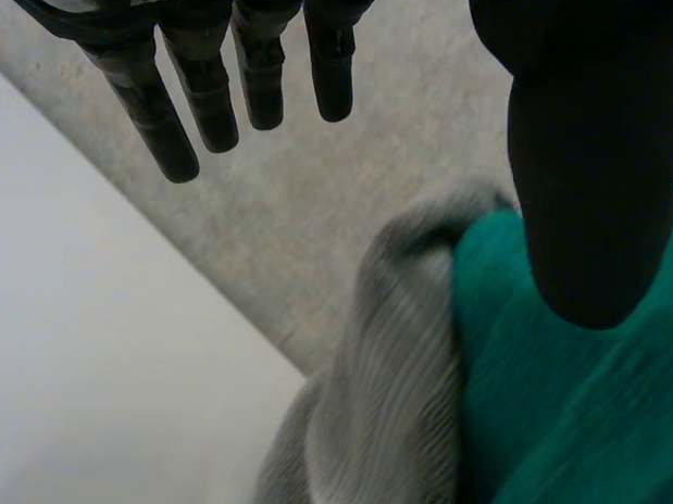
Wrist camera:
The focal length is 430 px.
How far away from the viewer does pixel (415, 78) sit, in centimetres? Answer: 54.1 cm
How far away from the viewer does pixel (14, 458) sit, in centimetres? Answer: 32.9 cm
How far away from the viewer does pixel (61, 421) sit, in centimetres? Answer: 35.9 cm
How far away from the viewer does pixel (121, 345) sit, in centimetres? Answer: 41.6 cm
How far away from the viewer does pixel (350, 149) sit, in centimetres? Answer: 54.5 cm
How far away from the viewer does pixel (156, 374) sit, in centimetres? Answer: 42.4 cm
